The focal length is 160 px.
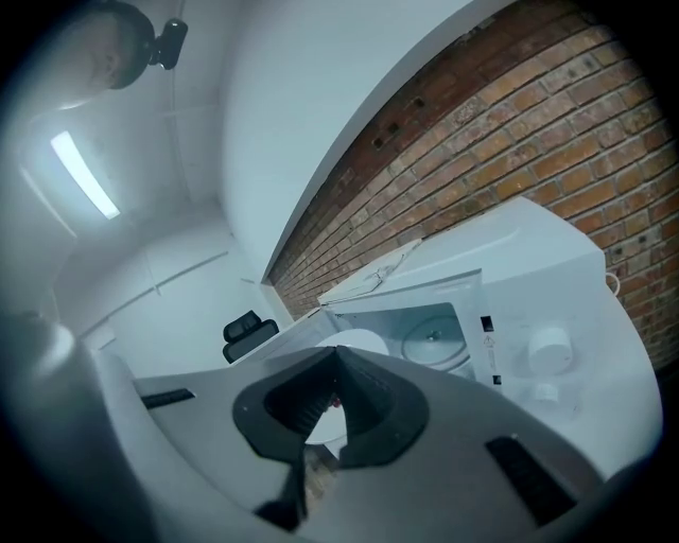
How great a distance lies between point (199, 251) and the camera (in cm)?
198.3

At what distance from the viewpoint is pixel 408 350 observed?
35.5 cm

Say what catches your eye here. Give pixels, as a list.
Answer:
- ceiling strip light (85, 175)

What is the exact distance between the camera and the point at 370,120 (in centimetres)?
44.4

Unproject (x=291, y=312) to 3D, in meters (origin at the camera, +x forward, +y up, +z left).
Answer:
(2.266, -0.644, 0.725)

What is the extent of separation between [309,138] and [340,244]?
1.710 ft

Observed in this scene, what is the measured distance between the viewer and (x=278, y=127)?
575mm

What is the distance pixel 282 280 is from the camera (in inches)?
72.70

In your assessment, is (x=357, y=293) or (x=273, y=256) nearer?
(x=357, y=293)

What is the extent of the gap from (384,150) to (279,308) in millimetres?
2401

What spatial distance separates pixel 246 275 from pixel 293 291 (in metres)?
1.09

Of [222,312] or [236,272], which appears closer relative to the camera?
[222,312]

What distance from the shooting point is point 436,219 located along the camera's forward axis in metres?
0.47

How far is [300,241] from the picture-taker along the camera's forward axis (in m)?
1.14

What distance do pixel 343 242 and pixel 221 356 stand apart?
245.3cm

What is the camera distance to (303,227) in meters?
1.03

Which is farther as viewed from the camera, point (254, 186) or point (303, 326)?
point (254, 186)

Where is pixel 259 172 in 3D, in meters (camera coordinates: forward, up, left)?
(0.862, 0.610, 0.511)
